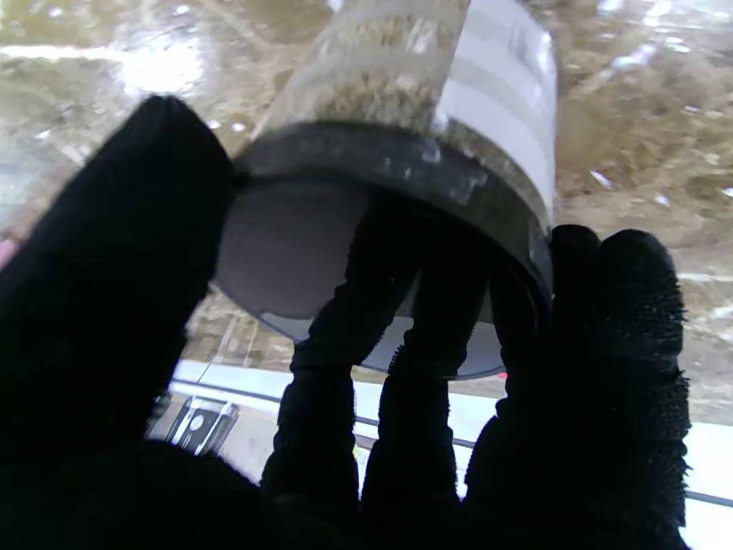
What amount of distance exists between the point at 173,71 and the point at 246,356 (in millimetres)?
418

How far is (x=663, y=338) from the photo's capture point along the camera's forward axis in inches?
3.17

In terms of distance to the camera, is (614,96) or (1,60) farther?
(1,60)

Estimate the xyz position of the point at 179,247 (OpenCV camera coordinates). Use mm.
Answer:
(-31, -4, 71)

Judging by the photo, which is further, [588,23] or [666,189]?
[666,189]

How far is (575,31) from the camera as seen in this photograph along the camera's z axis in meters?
0.13

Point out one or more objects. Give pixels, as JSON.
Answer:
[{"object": "dark lid", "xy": [321, 244]}]

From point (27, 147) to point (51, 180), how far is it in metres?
0.03

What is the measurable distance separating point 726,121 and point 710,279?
9.5 centimetres

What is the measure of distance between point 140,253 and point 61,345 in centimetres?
1.7

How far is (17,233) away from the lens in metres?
0.35

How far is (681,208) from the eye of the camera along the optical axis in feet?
0.55

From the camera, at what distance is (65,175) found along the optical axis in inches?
10.33

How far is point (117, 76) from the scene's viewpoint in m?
0.18

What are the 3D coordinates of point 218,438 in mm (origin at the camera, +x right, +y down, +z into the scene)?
(-217, 242, 623)

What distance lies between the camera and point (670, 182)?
0.522ft

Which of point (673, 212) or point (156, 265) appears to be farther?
point (673, 212)

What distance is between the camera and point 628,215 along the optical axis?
7.02 inches
